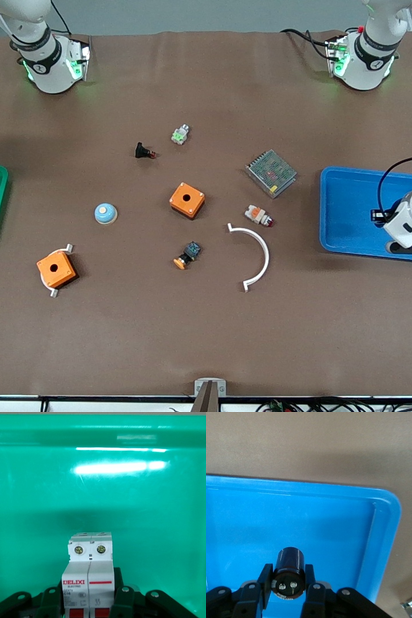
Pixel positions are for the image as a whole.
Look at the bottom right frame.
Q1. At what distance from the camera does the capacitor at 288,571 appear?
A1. 5.4 inches

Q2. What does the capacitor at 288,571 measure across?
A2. 1.1 inches

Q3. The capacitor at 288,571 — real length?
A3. 2.1 inches

